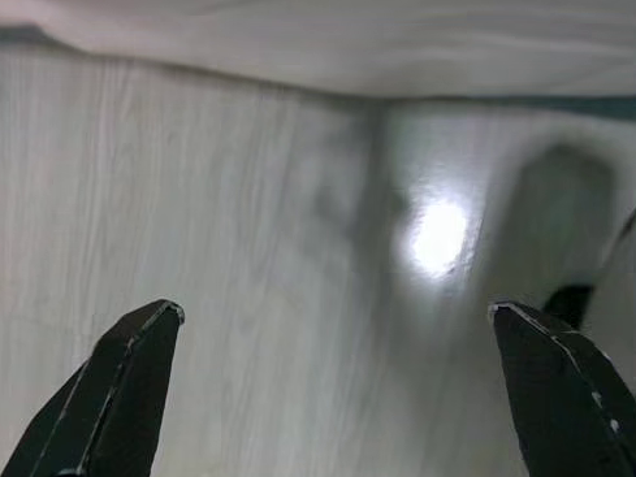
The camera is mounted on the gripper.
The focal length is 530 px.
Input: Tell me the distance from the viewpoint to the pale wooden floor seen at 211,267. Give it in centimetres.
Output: Looks like 53.4 cm.
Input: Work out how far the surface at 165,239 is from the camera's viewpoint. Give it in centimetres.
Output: I'd estimate 53.7 cm.
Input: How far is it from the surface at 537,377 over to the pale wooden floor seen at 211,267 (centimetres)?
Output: Approximately 46.4 cm.
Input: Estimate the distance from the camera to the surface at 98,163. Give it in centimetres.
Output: Close to 53.9 cm.
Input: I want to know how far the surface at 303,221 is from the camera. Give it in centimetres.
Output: Approximately 51.9 cm.
